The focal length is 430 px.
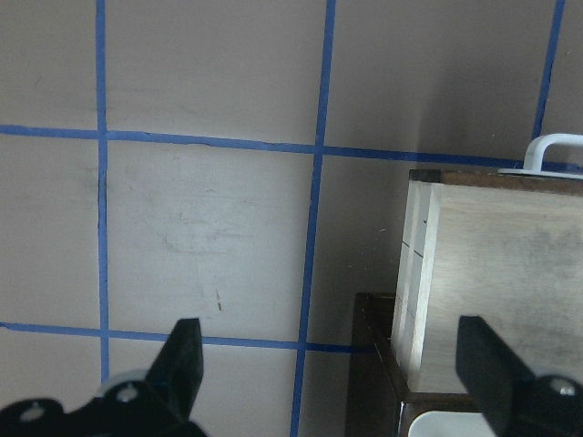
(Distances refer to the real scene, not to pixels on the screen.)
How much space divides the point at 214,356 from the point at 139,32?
379 millimetres

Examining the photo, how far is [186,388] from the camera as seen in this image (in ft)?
0.408

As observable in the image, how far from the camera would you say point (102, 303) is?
507 millimetres

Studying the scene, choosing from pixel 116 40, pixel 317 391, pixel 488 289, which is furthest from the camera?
pixel 317 391

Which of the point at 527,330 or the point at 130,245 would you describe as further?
the point at 130,245

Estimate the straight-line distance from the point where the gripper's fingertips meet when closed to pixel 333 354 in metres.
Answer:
0.387

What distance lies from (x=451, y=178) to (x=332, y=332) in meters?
0.288

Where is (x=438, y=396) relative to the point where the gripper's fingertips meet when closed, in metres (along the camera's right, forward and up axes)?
(0.089, 0.147, -0.091)

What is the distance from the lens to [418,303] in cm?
32.3

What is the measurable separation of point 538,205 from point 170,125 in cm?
37.2

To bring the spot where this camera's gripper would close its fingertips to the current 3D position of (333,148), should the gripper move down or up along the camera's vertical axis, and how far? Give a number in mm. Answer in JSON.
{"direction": "up", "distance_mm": 115}

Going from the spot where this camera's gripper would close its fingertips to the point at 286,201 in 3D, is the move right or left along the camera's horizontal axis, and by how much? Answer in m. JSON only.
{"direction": "left", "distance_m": 0.026}

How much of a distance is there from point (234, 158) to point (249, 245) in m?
0.101

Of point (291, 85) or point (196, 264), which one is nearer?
point (291, 85)

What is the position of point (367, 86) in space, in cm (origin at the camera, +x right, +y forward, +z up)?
(7.4, 46.2, 14.2)

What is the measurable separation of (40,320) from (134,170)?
0.720ft

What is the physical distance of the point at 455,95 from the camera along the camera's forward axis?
46.4 cm

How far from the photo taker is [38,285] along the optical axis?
0.502 m

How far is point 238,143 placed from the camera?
472 millimetres

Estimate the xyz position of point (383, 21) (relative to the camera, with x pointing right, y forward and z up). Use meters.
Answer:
(0.089, 0.449, 0.207)

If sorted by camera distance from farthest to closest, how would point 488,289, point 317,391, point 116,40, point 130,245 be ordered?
point 317,391 → point 130,245 → point 116,40 → point 488,289

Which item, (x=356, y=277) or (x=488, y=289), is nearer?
(x=488, y=289)

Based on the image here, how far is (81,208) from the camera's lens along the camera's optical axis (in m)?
0.485

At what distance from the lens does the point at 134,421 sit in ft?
0.289

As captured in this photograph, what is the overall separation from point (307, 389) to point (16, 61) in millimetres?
499

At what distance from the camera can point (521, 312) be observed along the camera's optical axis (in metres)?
0.377

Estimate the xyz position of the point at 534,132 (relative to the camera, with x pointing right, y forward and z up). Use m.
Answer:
(0.262, 0.473, 0.094)
